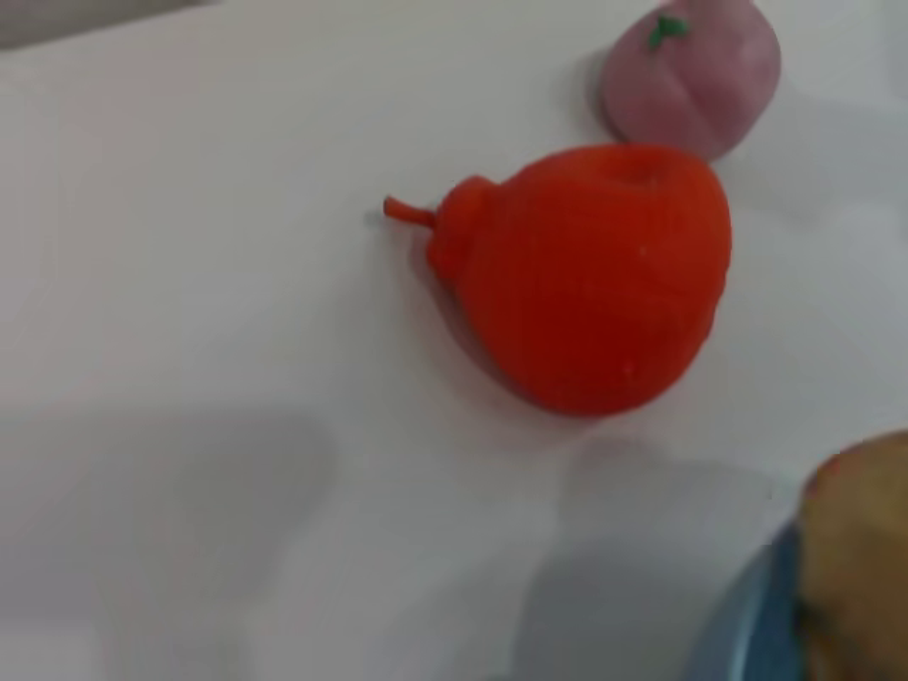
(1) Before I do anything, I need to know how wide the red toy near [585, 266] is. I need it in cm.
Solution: 7.6 cm.
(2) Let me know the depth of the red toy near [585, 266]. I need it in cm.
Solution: 22.5 cm.
